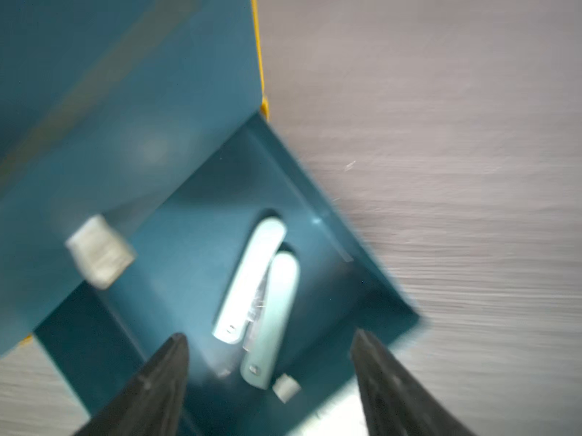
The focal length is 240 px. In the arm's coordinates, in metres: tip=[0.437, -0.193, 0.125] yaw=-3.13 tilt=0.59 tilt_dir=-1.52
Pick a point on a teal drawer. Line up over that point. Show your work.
Teal drawer: at (182, 245)
Where the gripper would land: (269, 295)
Error right in the image ≈ -0.072 m
Error up in the image ≈ 0.037 m
Image right, in the arm's axes = (cos(yaw), sin(yaw)) = (cos(-3.13), sin(-3.13)) = (-1.000, -0.012)
Image up, in the arm's axes = (-sin(yaw), cos(yaw)) = (0.012, -1.000)
Move = error right × image right + error up × image up = -0.072 × (-1.000, -0.012) + 0.037 × (0.012, -1.000) = (0.072, -0.036) m
Target = tip + move = (0.437, -0.193) + (0.072, -0.036) = (0.509, -0.229) m
Length of the move = √(0.072² + (-0.036)²) = 0.080 m
Lined up to begin with (within 0.02 m)? 0.080 ≥ 0.02, so no
